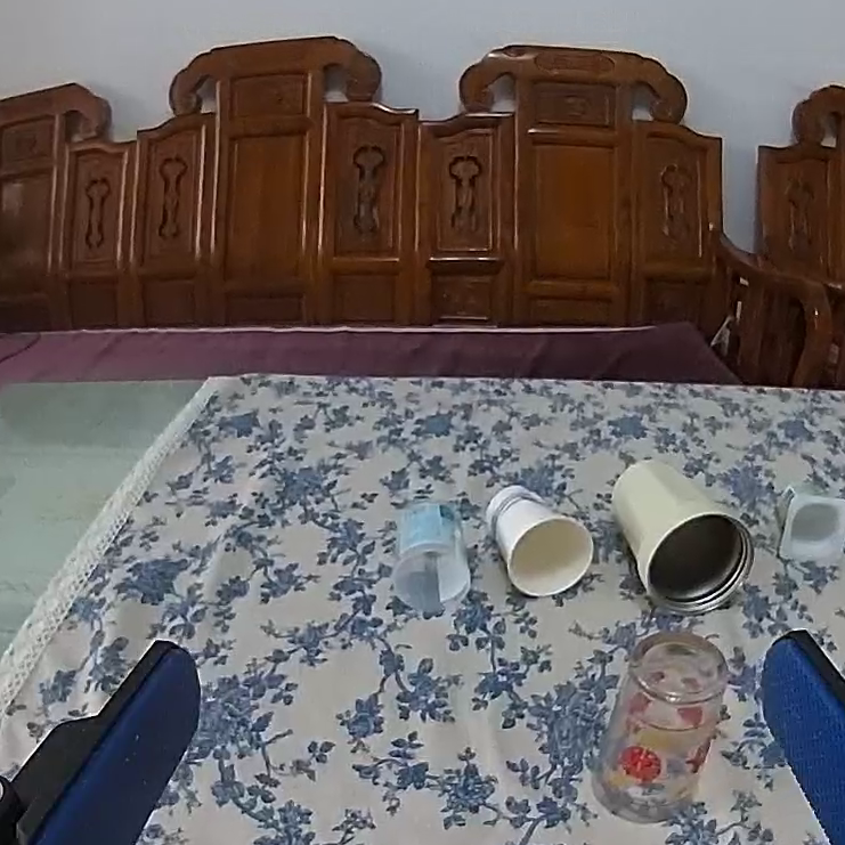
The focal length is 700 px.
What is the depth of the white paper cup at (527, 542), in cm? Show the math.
Real size ≈ 6.8 cm
Opposite edges: (499, 554), (579, 521)
Size in the image = √((579 − 499)² + (554 − 521)²) = 87 px
Depth = focal length × real size / size in the image = 700 × 6.8 / 87 = 54.7 cm
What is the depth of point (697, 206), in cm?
152.2
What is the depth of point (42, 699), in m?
0.411
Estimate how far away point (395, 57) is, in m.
1.458
